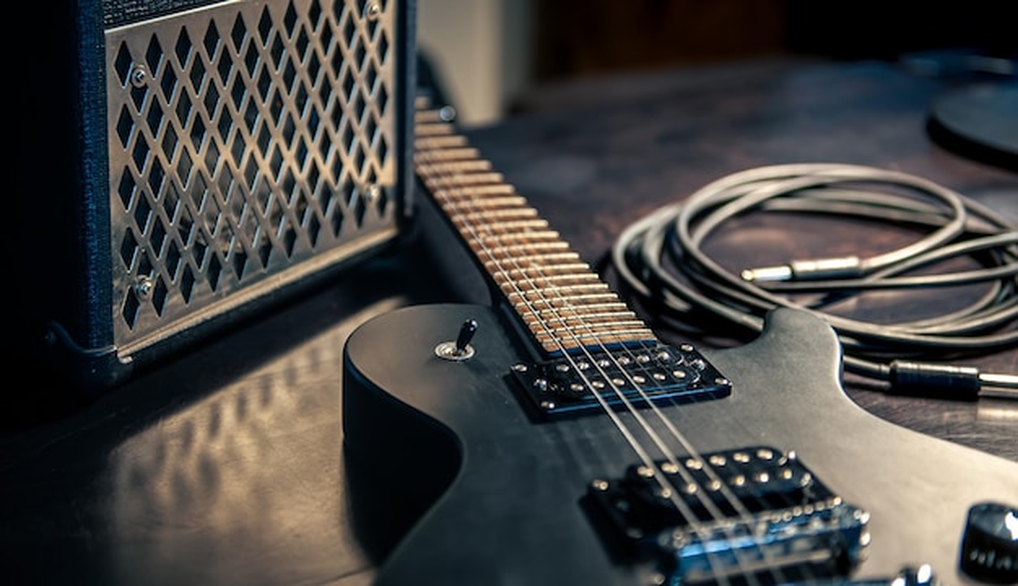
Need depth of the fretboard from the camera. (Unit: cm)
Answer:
~115.0 cm
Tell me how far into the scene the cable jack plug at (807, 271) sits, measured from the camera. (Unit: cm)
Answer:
~119.1 cm
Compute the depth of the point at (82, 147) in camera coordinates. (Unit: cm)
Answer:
~98.2 cm
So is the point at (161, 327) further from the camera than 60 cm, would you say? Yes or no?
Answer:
yes
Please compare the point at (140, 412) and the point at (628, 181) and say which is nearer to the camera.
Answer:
the point at (140, 412)
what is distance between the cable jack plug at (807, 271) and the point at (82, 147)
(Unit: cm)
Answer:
~45.0 cm
